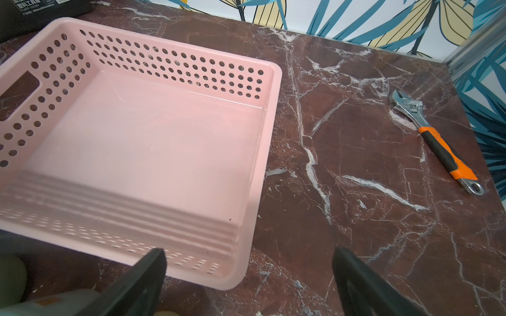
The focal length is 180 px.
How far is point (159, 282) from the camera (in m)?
0.090
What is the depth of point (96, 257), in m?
0.214
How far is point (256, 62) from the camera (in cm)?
25.3
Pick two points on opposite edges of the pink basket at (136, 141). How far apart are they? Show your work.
Actual size ≈ 26.5 cm
Edges: (103, 257), (152, 36)
Size in pixels = √((152 - 103)² + (257 - 36)²) = 226 px
